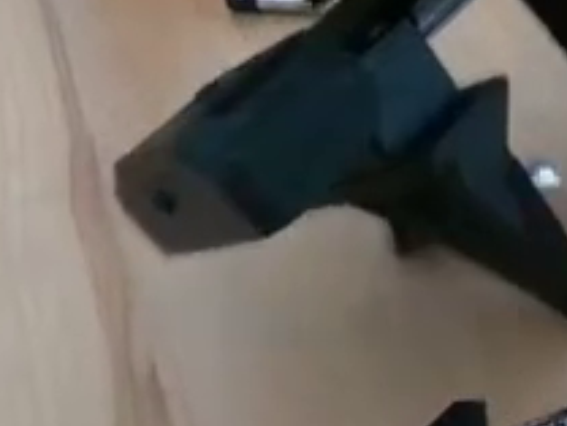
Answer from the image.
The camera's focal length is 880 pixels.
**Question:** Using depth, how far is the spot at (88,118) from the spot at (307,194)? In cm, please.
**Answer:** 16.2 cm

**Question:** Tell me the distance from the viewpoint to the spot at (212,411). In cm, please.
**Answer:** 20.7 cm

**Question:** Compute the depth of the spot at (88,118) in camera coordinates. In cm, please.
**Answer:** 29.5 cm

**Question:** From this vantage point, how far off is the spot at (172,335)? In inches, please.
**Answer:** 8.9 in

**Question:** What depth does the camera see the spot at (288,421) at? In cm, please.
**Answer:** 20.0 cm

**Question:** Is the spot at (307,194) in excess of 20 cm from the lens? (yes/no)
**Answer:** no

